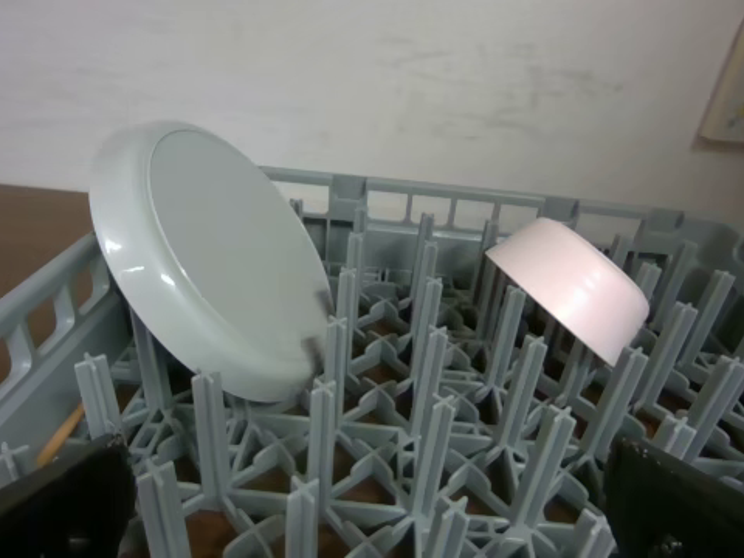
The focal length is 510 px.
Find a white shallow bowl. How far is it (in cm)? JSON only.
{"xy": [214, 254], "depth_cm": 26.5}
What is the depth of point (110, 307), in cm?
33.0
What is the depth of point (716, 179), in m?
0.605
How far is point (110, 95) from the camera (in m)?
0.570
